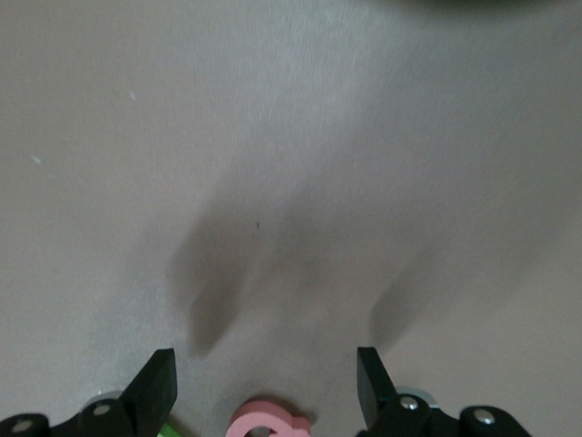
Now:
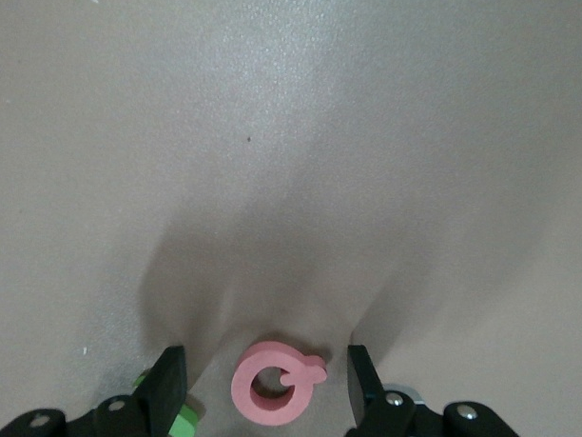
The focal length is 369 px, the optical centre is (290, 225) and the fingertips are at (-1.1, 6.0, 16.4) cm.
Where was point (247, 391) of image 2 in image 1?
out of view
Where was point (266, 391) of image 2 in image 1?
out of view
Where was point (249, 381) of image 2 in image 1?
out of view
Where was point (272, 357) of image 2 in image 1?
[263, 418]
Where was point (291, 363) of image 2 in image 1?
[279, 424]
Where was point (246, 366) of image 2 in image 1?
[239, 424]
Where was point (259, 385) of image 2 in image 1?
out of view
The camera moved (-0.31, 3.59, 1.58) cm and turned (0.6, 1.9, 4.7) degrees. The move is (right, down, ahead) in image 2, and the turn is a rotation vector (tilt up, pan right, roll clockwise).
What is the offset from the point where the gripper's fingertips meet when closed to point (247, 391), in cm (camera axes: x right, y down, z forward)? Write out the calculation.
Match in image 1: out of view, so can't triangulate
Estimated depth: about 14.7 cm
Right of the camera = (x - centre x) * depth / focal length = (247 - 290) * 14.7 / 369 = -1.7 cm
Down from the camera = (y - centre y) * depth / focal length = (391 - 225) * 14.7 / 369 = 6.6 cm
Offset = (right, down, depth) - fingertips = (-1.7, 6.6, 14.7) - (-1.1, 6.0, 16.4) = (-0.6, 0.6, -1.7) cm
If I closed now, would that point be between the fingertips? yes
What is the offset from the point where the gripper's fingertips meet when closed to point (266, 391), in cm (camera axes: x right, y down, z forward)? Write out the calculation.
Match in image 1: out of view, so can't triangulate
Estimated depth: about 15.4 cm
Right of the camera = (x - centre x) * depth / focal length = (266 - 290) * 15.4 / 369 = -1.0 cm
Down from the camera = (y - centre y) * depth / focal length = (391 - 225) * 15.4 / 369 = 6.9 cm
Offset = (right, down, depth) - fingertips = (-1.0, 6.9, 15.4) - (-1.1, 6.0, 16.4) = (0.1, 0.9, -1.0) cm
If I closed now, would that point be between the fingertips? yes
